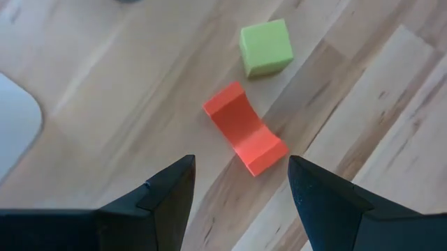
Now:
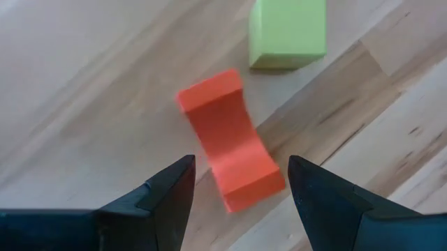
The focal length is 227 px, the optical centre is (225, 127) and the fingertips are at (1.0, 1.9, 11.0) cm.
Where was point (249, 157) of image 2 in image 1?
[259, 139]
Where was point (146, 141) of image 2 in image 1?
[187, 143]
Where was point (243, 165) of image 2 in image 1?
[257, 144]
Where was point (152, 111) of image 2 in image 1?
[187, 121]
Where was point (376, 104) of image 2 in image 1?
[347, 82]
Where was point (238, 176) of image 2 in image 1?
[254, 152]
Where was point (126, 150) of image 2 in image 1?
[175, 152]
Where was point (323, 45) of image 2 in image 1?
[290, 52]
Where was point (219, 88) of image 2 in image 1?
[229, 95]
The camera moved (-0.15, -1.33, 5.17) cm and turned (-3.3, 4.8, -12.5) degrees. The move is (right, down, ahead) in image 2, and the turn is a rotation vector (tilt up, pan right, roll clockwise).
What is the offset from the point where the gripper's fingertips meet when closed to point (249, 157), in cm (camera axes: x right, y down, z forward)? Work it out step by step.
In image 1: (259, 139)
Lens distortion: small
Without the rotation = (259, 139) rotated by (3.3, -4.8, 12.5) degrees = (238, 131)
Parallax in y = 131 - 157 = -26 px
Pixels from centre = 131 - 127 = 4 px
Depth = (focal length * move down - pixels from centre * move ahead) / parallax = (227 * (-1.33) - 4 * 5.17) / (-26) = (-301.91 - 20.68) / (-26) = -322.59 / (-26) = 12.4 cm
Right of the camera = (x - centre x) * depth / focal length = (249 - 225) * 12.4 / 227 = 1.3 cm
Down from the camera = (y - centre y) * depth / focal length = (157 - 127) * 12.4 / 227 = 1.6 cm
From the fingertips = (right, down, depth) - fingertips = (1.3, 1.6, 12.4) - (1.0, 1.9, 11.0) = (0.3, -0.3, 1.4) cm
Would the fingertips close on that exact spot? maybe
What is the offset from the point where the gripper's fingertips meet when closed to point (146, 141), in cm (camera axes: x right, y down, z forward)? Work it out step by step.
In image 1: (187, 143)
Lens distortion: small
Without the rotation = (187, 143) rotated by (3.3, -4.8, 12.5) degrees = (166, 119)
Parallax in y = 119 - 141 = -22 px
Pixels from centre = 119 - 127 = -8 px
Depth = (focal length * move down - pixels from centre * move ahead) / parallax = (227 * (-1.33) - (-8) * 5.17) / (-22) = (-301.91 - (-41.36)) / (-22) = -260.55 / (-22) = 11.8 cm
Right of the camera = (x - centre x) * depth / focal length = (146 - 225) * 11.8 / 227 = -4.1 cm
Down from the camera = (y - centre y) * depth / focal length = (141 - 127) * 11.8 / 227 = 0.7 cm
From the fingertips = (right, down, depth) - fingertips = (-4.1, 0.7, 11.8) - (1.0, 1.9, 11.0) = (-5.1, -1.2, 0.8) cm
Would the fingertips close on that exact spot? no
